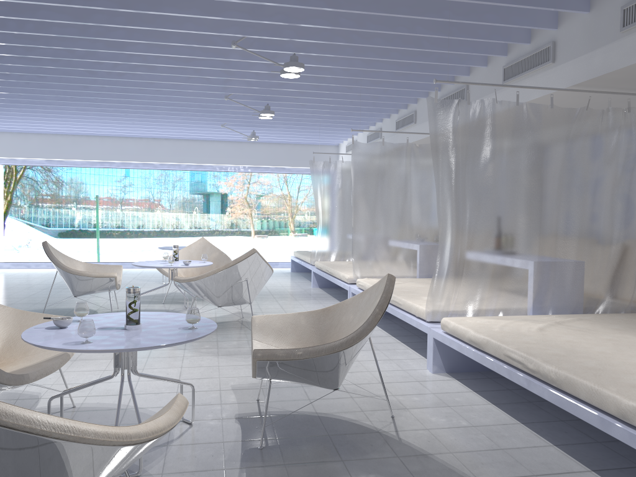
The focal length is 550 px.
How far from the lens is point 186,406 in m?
1.74

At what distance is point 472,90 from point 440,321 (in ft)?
8.67

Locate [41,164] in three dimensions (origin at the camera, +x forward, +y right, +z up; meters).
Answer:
(10.04, -5.05, 1.35)

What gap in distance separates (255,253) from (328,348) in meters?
2.55

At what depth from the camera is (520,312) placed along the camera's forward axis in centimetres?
387

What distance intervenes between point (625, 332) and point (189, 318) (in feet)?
8.14

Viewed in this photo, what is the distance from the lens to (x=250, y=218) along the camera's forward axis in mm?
12446

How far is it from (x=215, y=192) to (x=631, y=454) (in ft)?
35.0

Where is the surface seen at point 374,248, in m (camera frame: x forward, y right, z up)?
(5.96, 0.61, -0.10)

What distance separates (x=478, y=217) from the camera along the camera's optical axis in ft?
12.5

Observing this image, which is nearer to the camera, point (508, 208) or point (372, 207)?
point (508, 208)

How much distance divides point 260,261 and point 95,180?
8.16 m

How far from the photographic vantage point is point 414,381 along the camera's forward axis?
3.53 meters

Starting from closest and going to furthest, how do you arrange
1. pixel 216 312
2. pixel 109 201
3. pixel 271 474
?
1. pixel 271 474
2. pixel 216 312
3. pixel 109 201

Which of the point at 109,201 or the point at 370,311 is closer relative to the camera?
the point at 370,311

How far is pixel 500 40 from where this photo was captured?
435cm

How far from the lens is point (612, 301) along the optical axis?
4021mm

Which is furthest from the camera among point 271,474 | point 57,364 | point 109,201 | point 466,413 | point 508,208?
point 109,201

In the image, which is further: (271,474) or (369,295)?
(369,295)

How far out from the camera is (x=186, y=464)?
2.31 metres

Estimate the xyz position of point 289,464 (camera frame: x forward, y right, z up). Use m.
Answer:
(2.32, -0.12, -0.96)

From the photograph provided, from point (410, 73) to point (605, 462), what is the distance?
167 inches

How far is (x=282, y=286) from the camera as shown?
8210 mm
